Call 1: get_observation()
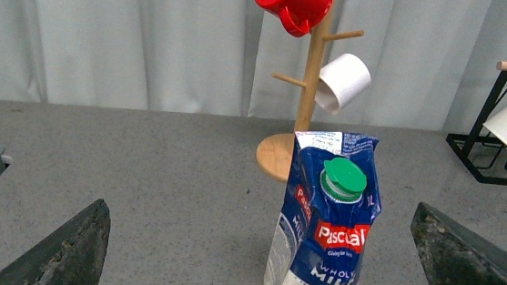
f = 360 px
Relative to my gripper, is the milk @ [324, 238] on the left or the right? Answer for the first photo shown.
right
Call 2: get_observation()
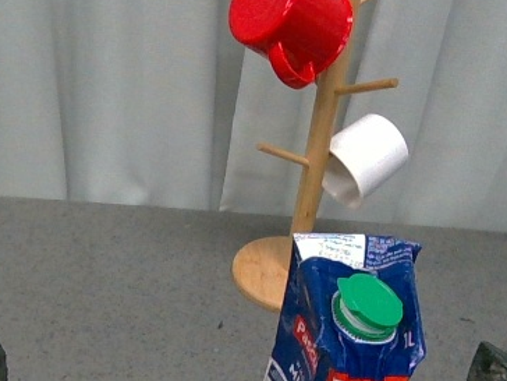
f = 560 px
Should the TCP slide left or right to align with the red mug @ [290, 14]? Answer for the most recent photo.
right
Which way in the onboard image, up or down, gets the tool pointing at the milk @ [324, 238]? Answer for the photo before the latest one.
down
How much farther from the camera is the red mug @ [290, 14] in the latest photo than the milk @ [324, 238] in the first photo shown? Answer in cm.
13.9
